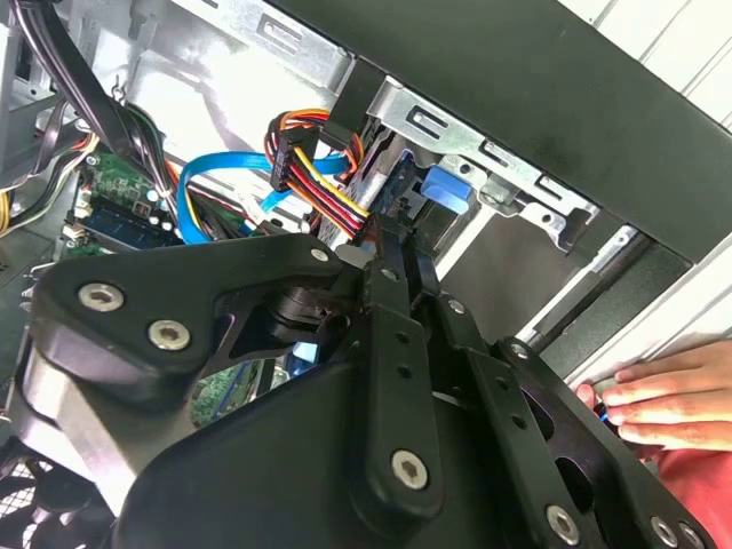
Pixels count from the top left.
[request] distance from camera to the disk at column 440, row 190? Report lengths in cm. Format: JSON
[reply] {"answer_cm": 15.3}
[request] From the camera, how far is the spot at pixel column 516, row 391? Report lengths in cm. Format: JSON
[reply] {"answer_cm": 9.5}
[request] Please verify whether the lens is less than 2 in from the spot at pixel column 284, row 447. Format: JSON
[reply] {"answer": false}
